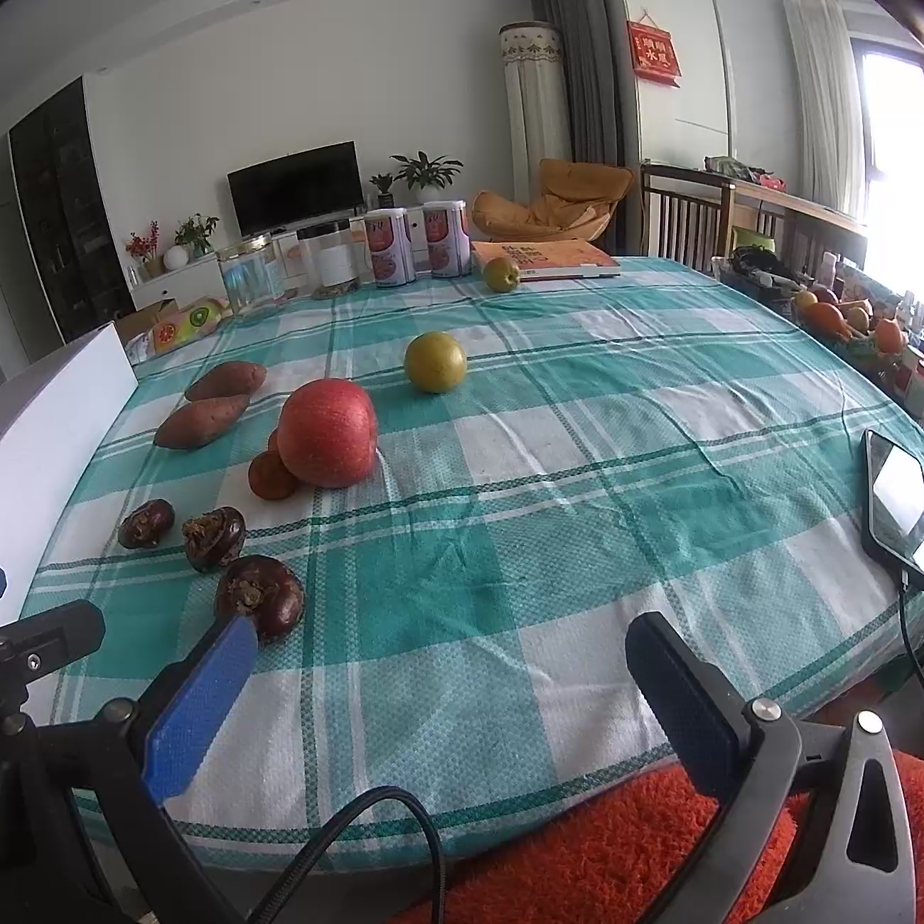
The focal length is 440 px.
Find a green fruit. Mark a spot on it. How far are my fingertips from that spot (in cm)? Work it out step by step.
Where the fingertips would meet: at (442, 609), depth ≈ 12.9 cm
Green fruit: at (433, 357), depth ≈ 33.1 cm
Forward = object depth - fingertip depth = 33.1 - 12.9 = 20.2 cm
Right of the fingertips ≈ -0.5 cm
Down from the fingertips ≈ -13.9 cm
Straight-line distance = sqrt(forward^2 + right^2 + down^2) = sqrt(20.2^2 + (-0.5)^2 + (-13.9)^2) = 24.5 cm
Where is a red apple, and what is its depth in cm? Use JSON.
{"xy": [327, 425], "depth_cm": 23.7}
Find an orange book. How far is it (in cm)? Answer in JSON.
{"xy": [548, 258], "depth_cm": 57.9}
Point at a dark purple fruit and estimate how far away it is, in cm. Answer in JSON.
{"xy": [256, 588], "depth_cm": 19.2}
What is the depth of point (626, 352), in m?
0.382
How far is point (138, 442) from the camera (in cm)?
36.7
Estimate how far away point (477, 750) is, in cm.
15.1
